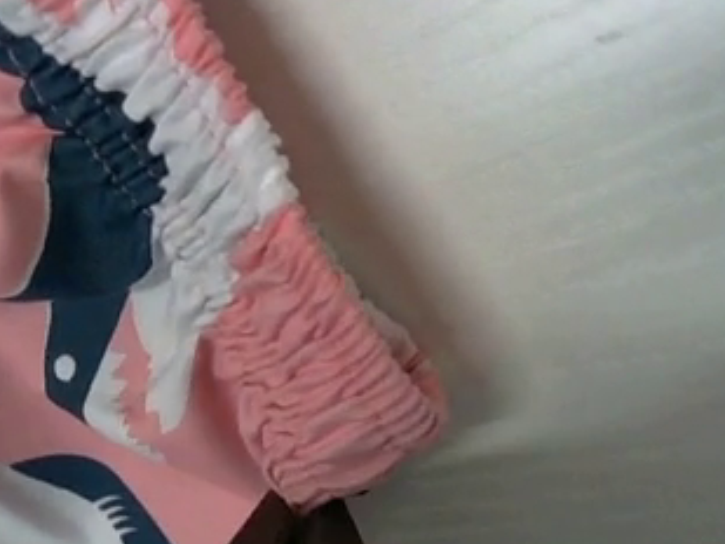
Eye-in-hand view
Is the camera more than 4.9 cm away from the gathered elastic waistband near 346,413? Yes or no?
yes
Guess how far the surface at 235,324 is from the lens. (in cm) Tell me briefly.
Maybe 11.8 cm.
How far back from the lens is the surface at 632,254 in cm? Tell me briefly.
Depth: 10.6 cm.
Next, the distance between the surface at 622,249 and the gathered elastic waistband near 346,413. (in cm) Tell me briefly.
About 3.9 cm apart.
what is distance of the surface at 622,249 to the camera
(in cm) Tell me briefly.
The camera is 10.6 cm from the surface at 622,249.
